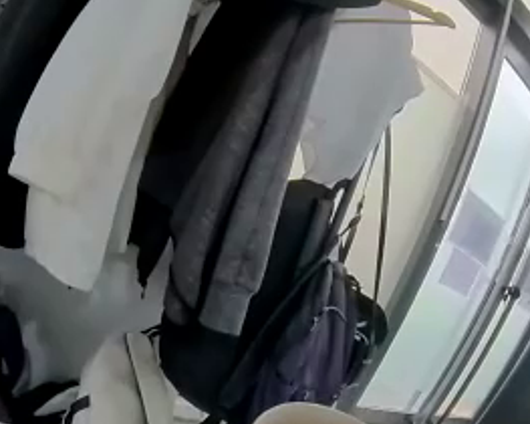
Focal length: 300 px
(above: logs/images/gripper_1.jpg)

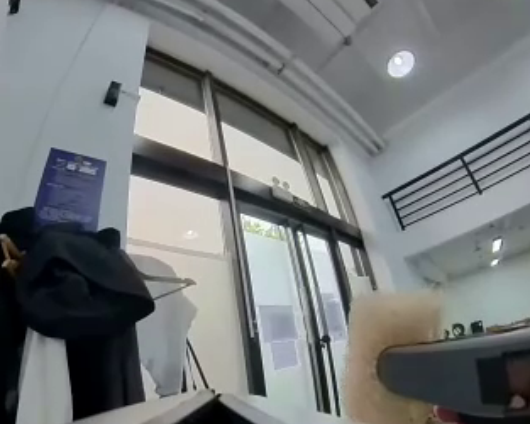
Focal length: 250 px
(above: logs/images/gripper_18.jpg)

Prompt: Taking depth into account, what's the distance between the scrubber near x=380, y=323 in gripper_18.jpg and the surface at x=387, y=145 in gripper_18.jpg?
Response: Best guess: 255.6 in.

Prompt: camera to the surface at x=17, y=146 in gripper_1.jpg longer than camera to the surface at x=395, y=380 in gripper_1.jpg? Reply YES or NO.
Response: NO.

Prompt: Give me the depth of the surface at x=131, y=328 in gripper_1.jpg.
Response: The depth is 27.5 in.

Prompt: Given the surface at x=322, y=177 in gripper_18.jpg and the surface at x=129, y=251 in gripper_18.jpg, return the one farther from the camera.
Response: The surface at x=322, y=177 in gripper_18.jpg is further away.

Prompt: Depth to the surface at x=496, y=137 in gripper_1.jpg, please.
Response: The camera is 62.4 in from the surface at x=496, y=137 in gripper_1.jpg.

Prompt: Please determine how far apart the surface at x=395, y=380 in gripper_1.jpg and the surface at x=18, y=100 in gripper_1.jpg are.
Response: About 78.8 in apart.

